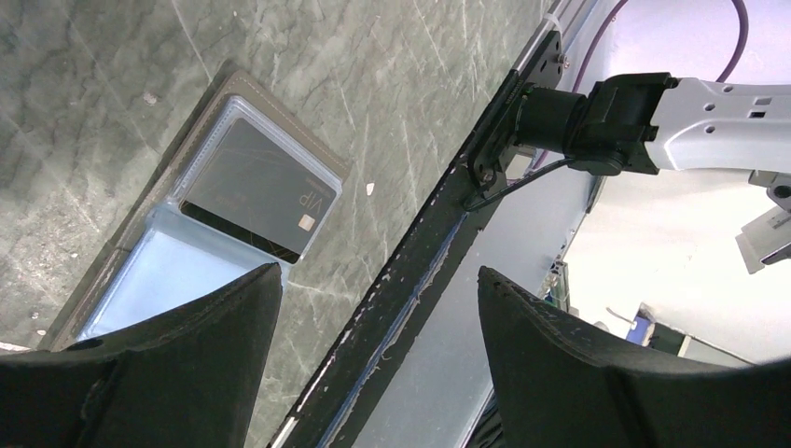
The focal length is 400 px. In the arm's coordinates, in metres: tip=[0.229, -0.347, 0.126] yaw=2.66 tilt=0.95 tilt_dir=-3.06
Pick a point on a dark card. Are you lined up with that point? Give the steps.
Dark card: pixel (256, 202)
Going straight down, the gripper lands at: (234, 205)
Error right in the image ≈ 0.013 m
Error up in the image ≈ -0.001 m
Image right, in the arm's axes = (cos(yaw), sin(yaw)) = (cos(2.66), sin(2.66)) = (-0.886, 0.463)
Image up, in the arm's axes = (-sin(yaw), cos(yaw)) = (-0.463, -0.886)
Move = error right * image right + error up * image up = 0.013 * (-0.886, 0.463) + (-0.001) * (-0.463, -0.886) = (-0.011, 0.007) m
New position = tip + move = (0.229, -0.347) + (-0.011, 0.007) = (0.218, -0.340) m
Distance to move = sqrt((-0.011)^2 + 0.007^2) = 0.013 m
Lined up (within 0.02 m)? 0.013 < 0.02, so yes
